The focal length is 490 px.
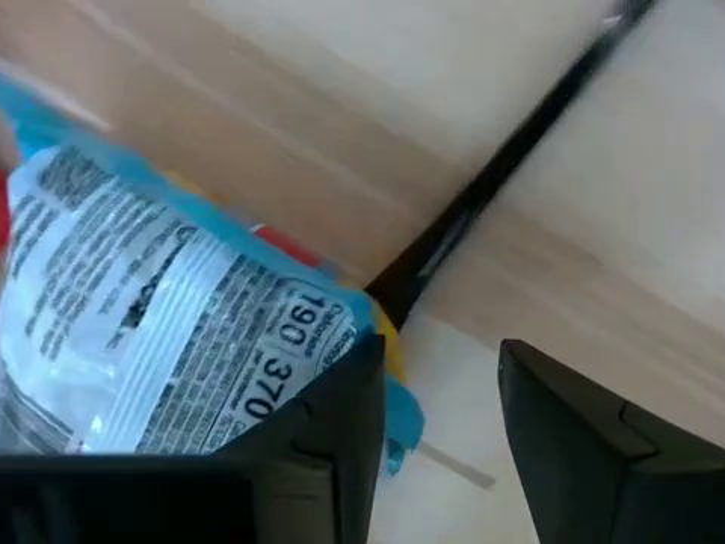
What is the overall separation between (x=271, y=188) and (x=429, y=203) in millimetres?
40

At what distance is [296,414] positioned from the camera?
0.069 m

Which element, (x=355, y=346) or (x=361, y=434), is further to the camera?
(x=355, y=346)

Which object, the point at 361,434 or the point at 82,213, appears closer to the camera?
the point at 361,434

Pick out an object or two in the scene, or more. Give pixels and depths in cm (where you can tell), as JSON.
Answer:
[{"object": "black cable", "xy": [520, 138]}, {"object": "packet", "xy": [144, 333], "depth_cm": 10.3}]

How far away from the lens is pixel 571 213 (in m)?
0.111

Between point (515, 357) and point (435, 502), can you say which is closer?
point (515, 357)

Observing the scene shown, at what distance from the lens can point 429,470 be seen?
0.153 metres

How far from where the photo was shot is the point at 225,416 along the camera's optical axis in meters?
0.106

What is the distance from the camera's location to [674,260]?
0.359 ft

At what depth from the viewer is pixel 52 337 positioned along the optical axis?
0.342 ft

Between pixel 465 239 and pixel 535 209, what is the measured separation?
0.018 meters

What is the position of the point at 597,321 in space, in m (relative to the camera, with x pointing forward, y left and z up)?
(0.120, -0.060, -0.012)

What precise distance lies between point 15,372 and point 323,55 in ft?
0.315

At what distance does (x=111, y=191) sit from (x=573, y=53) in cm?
10.1

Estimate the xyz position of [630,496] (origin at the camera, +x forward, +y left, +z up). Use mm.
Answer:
(54, -31, -26)

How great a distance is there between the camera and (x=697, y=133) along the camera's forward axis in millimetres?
98

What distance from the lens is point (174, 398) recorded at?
0.104m
